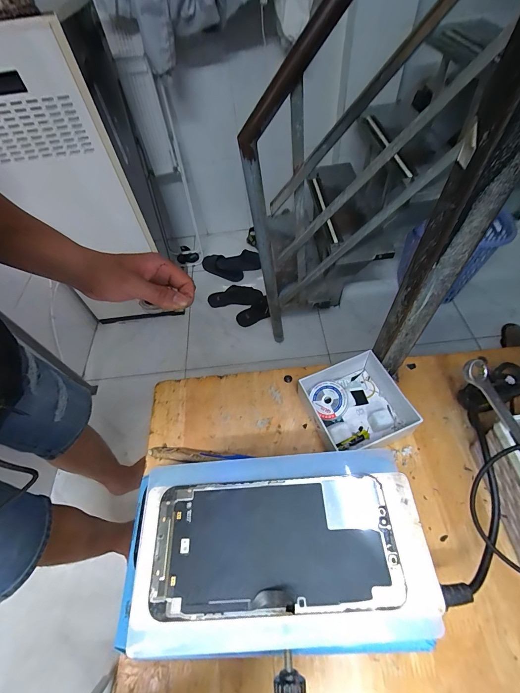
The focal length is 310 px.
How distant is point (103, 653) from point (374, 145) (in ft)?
5.71

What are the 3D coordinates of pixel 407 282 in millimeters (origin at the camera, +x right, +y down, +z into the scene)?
(136, -59, 282)

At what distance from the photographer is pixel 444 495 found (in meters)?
0.33

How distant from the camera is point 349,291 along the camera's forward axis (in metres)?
1.45

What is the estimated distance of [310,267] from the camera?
1333 millimetres

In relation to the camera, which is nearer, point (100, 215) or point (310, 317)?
point (100, 215)

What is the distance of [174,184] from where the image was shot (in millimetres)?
1350

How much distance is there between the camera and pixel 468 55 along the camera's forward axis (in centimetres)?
69.1

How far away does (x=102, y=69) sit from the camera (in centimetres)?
98.7

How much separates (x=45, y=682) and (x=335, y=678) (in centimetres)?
98.1

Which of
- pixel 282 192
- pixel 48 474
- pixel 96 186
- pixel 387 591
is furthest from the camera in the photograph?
pixel 48 474

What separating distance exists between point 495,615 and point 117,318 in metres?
1.46

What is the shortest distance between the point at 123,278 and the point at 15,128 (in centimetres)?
79.5

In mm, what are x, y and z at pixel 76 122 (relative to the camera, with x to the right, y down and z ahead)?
(-457, -560, 760)

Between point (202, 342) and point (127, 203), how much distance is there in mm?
660

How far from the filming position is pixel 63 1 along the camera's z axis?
0.84 m

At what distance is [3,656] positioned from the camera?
2.663 ft

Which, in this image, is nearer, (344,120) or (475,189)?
(475,189)

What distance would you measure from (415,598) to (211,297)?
136.2 cm

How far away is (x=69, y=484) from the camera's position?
3.374ft

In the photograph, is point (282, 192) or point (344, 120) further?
point (282, 192)

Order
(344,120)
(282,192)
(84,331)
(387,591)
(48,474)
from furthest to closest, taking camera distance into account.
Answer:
(84,331) > (48,474) > (282,192) > (344,120) > (387,591)

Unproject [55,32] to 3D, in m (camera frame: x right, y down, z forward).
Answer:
(-0.423, -0.649, 0.631)
